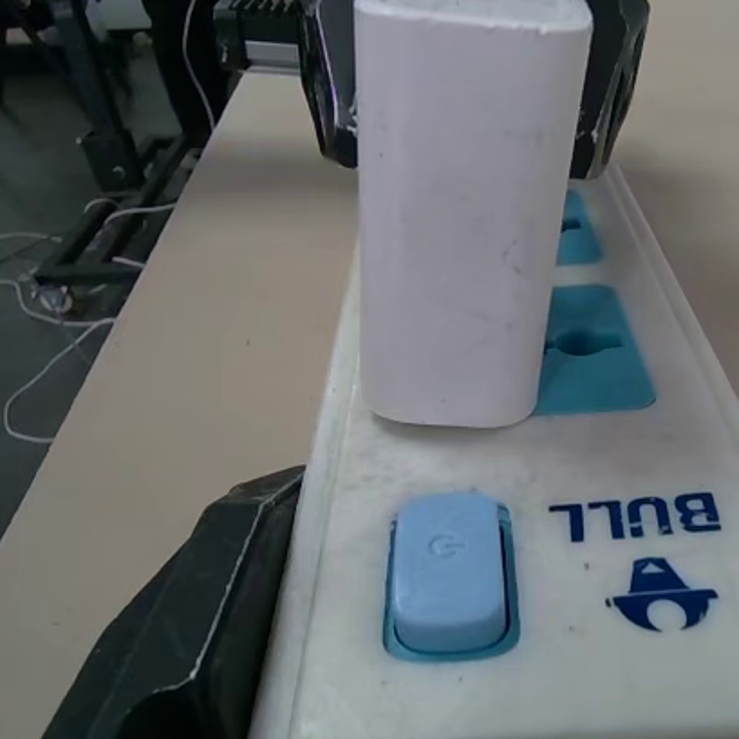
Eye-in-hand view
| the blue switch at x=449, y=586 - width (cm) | 1.1 |
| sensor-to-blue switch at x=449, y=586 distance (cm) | 6.8 |
